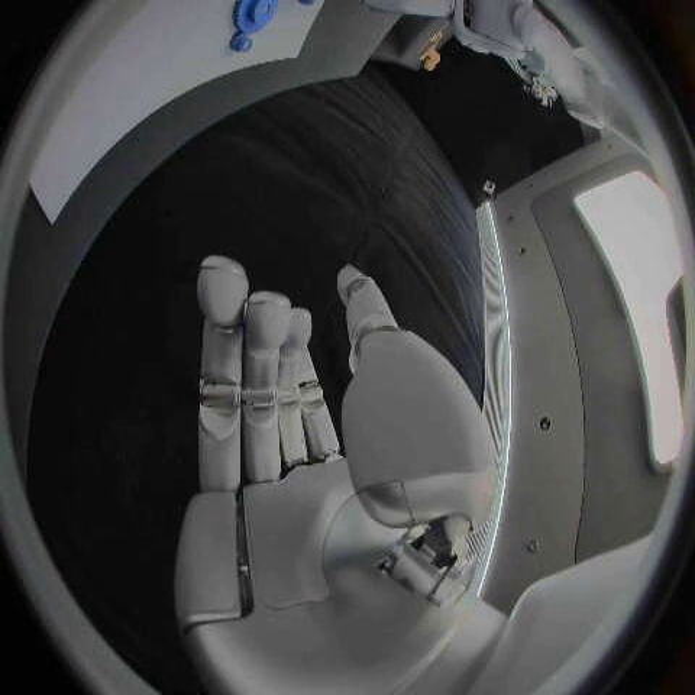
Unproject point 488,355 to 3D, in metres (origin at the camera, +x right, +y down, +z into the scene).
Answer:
(1.168, 0.050, 1.289)

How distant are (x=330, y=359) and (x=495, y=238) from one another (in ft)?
7.588

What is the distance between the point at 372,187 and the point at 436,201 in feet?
2.556

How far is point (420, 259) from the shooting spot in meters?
1.033

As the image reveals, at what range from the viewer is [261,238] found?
583 mm

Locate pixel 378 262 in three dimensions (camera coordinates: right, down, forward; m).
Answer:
(0.168, -0.309, 0.844)

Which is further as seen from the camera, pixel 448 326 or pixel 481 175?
pixel 481 175

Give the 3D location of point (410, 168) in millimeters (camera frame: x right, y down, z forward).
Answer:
(532, -1108, 1209)

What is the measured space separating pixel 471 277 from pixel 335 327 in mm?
1441

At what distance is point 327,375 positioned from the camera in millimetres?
635

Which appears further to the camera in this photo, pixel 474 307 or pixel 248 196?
pixel 474 307

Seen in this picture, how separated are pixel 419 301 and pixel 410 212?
510mm

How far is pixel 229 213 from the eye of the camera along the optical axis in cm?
53.0

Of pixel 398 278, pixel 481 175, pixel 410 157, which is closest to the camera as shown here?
pixel 398 278

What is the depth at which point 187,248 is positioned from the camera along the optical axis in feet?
1.464

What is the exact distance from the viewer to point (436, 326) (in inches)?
39.77

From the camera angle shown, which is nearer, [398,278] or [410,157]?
[398,278]

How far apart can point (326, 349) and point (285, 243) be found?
329 millimetres

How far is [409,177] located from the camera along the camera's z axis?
116.5 centimetres

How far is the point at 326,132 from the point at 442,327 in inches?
43.48

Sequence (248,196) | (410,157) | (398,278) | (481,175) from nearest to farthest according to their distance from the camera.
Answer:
1. (248,196)
2. (398,278)
3. (410,157)
4. (481,175)

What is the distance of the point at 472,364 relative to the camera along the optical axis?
1201 millimetres

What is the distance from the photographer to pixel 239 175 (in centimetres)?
55.7
